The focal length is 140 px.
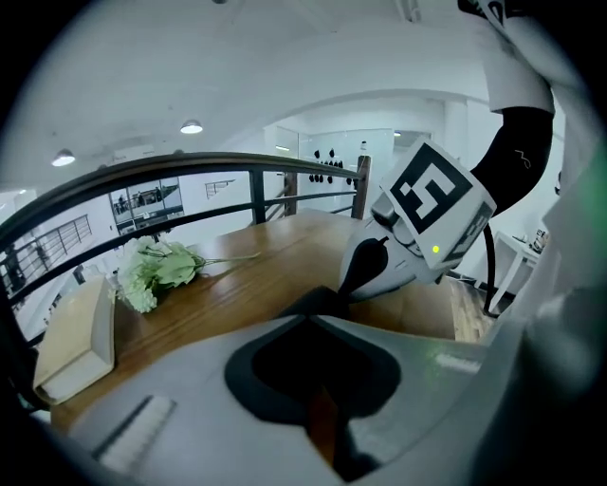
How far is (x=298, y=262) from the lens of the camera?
0.993ft

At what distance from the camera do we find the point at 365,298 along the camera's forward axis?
16.0cm

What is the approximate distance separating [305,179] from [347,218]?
4.080 metres

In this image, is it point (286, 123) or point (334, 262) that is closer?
point (334, 262)

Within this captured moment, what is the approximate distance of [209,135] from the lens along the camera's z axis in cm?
303.8

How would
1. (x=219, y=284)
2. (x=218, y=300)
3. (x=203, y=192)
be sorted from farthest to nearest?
1. (x=203, y=192)
2. (x=219, y=284)
3. (x=218, y=300)

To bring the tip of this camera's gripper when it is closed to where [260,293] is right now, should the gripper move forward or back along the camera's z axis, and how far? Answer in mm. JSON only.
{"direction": "forward", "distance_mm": 106}

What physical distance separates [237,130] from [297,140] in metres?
1.699

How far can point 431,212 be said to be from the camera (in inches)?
3.15

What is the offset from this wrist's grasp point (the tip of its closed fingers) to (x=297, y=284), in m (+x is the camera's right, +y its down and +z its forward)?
(-0.023, 0.015, 0.131)

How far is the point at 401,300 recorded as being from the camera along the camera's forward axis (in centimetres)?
20.2

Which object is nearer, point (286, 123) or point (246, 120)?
point (246, 120)

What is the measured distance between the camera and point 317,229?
496 millimetres

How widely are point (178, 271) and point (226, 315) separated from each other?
0.128 meters

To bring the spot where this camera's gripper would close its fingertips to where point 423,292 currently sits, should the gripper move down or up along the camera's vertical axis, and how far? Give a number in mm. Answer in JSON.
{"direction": "down", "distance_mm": 35}

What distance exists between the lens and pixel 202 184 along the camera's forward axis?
14.842 feet

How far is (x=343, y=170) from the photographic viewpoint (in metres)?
1.225

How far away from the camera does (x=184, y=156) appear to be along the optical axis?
1.159ft

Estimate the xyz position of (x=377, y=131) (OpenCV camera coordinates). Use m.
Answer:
(1.758, -2.771, 2.734)

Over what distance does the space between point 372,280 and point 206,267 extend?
0.311 meters

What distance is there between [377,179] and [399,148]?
133.3 cm

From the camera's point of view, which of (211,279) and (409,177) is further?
(211,279)

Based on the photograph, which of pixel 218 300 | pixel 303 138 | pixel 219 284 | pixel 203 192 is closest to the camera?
pixel 218 300

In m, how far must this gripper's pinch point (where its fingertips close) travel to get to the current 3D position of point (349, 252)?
0.102

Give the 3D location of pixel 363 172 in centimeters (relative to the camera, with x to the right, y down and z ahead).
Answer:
(76.7, -96.3, 170.5)

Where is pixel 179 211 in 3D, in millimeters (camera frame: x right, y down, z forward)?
(-4799, -1281, 4338)

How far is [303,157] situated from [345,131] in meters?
1.472
